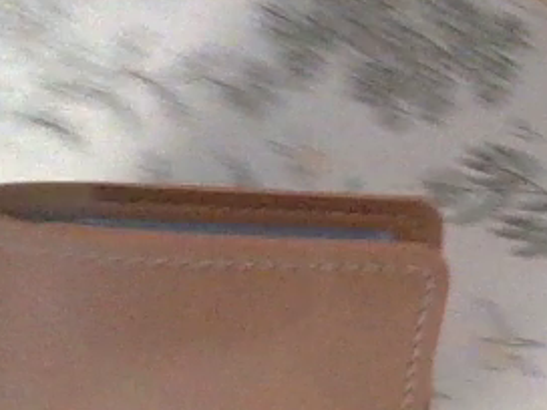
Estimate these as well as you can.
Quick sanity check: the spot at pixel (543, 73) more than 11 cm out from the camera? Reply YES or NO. YES
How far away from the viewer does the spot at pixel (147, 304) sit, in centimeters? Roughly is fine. About 11 cm from the camera.
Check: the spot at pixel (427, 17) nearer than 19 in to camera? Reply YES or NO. YES
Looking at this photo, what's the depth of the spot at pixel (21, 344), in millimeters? It's about 116 mm away.
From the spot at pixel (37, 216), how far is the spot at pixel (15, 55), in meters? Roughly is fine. The distance is about 0.19 m.
